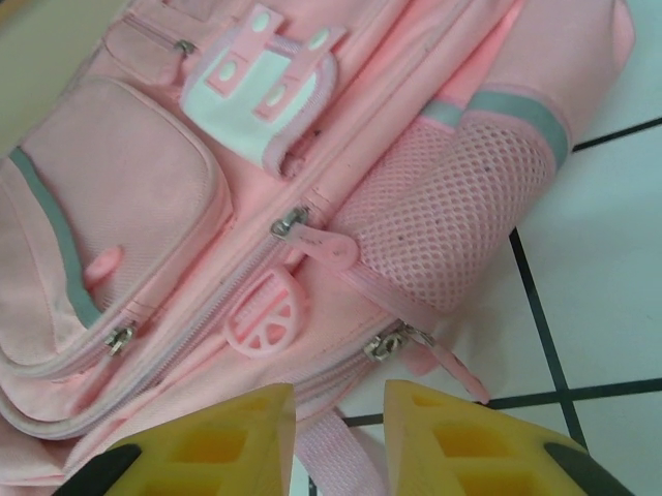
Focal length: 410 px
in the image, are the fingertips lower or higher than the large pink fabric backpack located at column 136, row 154 In the image, the fingertips appear lower than the large pink fabric backpack located at column 136, row 154.
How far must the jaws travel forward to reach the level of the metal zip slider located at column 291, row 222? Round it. 9 centimeters or so.
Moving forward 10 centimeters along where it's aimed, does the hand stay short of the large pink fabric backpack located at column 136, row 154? yep
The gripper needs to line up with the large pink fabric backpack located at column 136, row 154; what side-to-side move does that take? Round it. Should be 12 centimeters to the left.
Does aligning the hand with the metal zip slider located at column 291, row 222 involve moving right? nope
